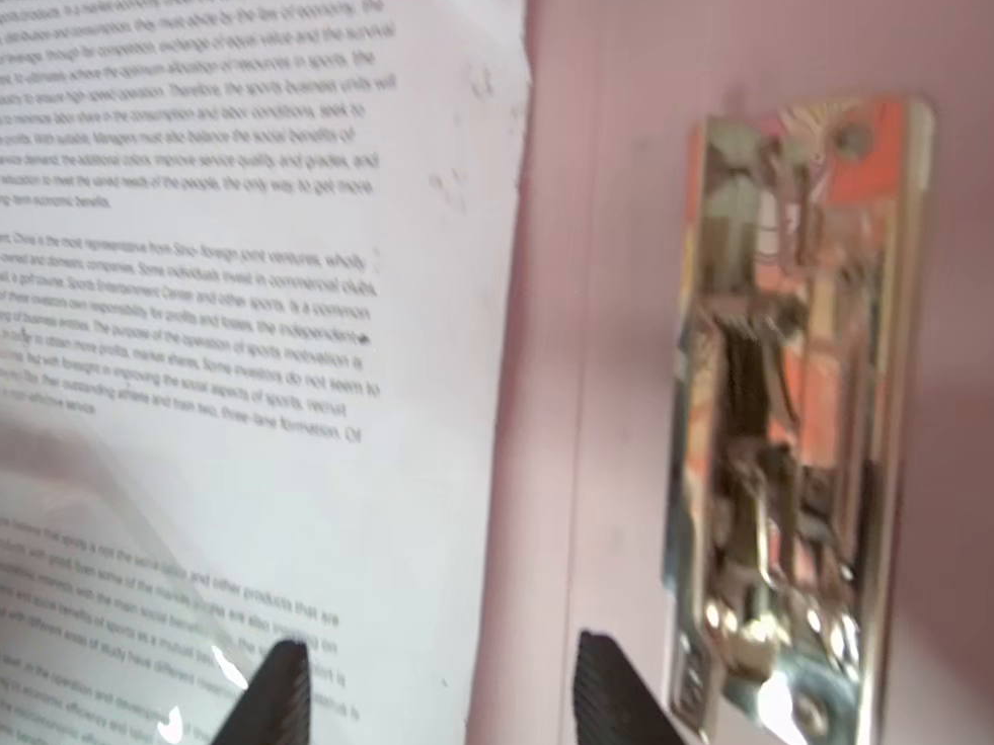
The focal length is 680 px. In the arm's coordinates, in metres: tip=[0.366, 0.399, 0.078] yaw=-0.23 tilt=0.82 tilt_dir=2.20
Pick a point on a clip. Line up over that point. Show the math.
Clip: at (796, 419)
Spot straight below the gripper: (609, 555)
Offset right in the picture ≈ 0.036 m
Offset up in the picture ≈ 0.030 m
Picture right, in the arm's axes = (cos(yaw), sin(yaw)) = (cos(-0.23), sin(-0.23)) = (0.974, -0.228)
Picture up, in the arm's axes = (-sin(yaw), cos(yaw)) = (0.228, 0.974)
Move = offset right × picture right + offset up × picture up = 0.036 × (0.974, -0.228) + 0.030 × (0.228, 0.974) = (0.042, 0.021) m
New position = tip + move = (0.366, 0.399) + (0.042, 0.021) = (0.408, 0.420) m
Length of the move = √(0.042² + 0.021²) = 0.047 m
Lined up to begin with (within 0.02 m)? 0.047 ≥ 0.02, so no
